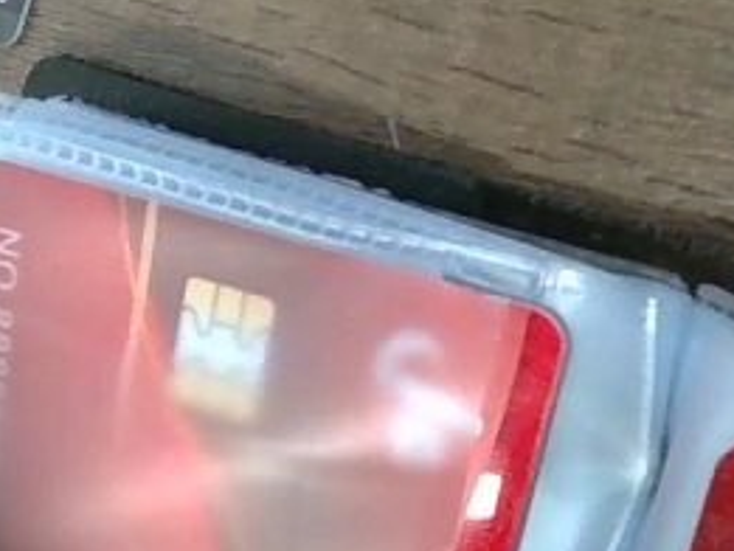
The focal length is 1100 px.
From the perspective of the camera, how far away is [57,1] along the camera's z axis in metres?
0.124

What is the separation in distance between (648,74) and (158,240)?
4.2cm

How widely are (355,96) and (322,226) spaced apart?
0.017 metres

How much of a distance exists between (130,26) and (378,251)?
46 millimetres

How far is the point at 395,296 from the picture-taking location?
86mm

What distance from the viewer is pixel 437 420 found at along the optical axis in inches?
3.36

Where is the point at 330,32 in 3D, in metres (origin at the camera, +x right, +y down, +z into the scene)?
(-0.003, -0.021, 0.102)

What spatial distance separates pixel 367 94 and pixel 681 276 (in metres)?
0.033

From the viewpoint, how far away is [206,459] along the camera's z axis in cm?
9.6

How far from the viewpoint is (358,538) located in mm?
90

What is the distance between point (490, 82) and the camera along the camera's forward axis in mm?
93

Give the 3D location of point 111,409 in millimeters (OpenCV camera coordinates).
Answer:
(-23, 12, 99)

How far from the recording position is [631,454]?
0.256 feet

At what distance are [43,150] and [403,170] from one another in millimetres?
32

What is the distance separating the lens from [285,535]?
0.093 meters

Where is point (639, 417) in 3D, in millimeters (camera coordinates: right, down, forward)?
(20, 10, 77)

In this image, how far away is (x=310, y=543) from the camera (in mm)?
92
